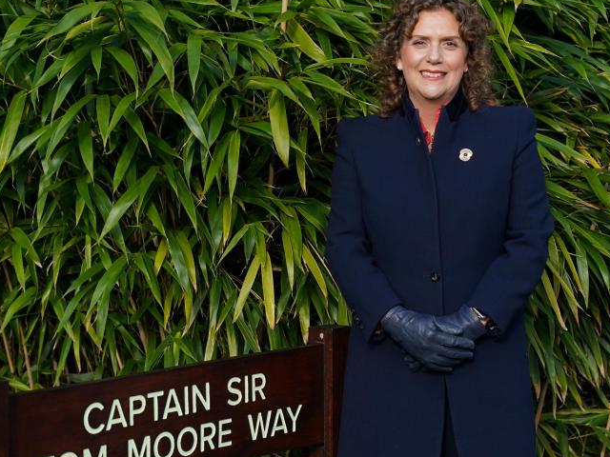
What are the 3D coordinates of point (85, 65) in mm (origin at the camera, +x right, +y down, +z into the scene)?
(-516, -384, 2399)

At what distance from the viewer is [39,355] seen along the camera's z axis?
272cm

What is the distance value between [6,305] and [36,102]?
20.6 inches

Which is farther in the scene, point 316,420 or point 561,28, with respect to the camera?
point 561,28

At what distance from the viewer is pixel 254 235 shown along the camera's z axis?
8.18 ft

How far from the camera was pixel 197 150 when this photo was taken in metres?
2.55

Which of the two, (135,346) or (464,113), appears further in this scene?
(135,346)

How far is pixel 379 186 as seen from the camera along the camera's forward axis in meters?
2.12

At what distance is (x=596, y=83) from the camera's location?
2878 millimetres

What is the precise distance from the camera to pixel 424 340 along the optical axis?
1990 mm

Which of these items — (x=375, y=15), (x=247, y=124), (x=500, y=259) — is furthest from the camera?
(x=375, y=15)

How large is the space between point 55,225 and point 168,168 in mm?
350

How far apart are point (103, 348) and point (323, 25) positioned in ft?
3.32

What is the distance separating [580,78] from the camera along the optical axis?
9.81 feet

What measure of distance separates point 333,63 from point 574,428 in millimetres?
1420

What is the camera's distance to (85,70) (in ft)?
8.07

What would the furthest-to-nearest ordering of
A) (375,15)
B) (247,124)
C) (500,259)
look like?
(375,15), (247,124), (500,259)

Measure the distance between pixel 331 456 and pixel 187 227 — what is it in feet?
2.37

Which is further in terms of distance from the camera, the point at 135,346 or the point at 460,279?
the point at 135,346

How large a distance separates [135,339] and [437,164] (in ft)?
3.38

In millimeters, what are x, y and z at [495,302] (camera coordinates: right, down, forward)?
(373, 145, 2008)

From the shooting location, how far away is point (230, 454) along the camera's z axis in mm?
1963

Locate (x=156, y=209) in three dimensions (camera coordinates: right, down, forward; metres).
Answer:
(-0.37, -0.05, 2.52)
